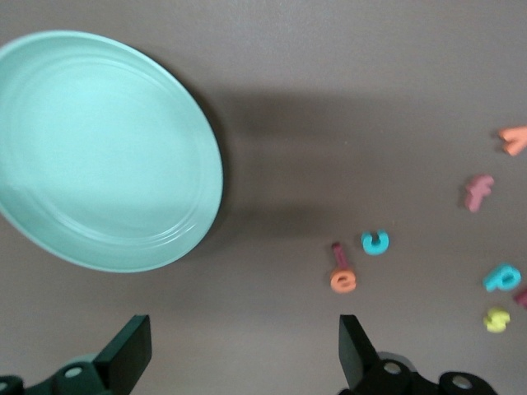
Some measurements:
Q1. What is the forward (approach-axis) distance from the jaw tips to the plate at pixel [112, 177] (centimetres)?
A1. 11.7 cm or so.

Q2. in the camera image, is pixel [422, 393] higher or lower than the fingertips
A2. Pixel [422, 393] is lower in the camera image.

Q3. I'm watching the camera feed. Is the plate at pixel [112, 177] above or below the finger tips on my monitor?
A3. In the image, the plate at pixel [112, 177] is above the finger tips.

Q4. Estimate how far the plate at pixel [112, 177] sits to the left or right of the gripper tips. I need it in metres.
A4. For the plate at pixel [112, 177]: 0.123 m left.

